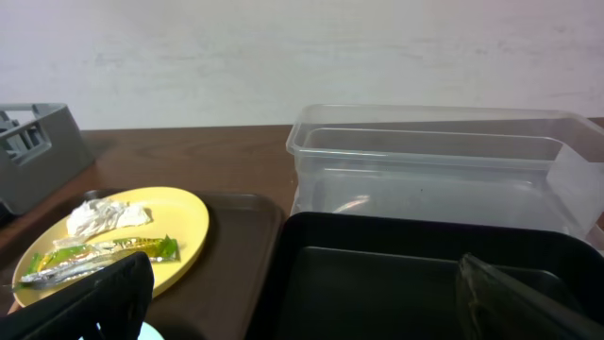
<question>Suppose a camera move to centre the yellow plate located at (179, 212) is too small. Which side of centre will the yellow plate located at (179, 212) still be on, left or right?</question>
<answer>left</answer>
<question>Which way should the yellow plate located at (179, 212) slide to get closer to the centre of the photo, right or left?</question>
<answer>right</answer>
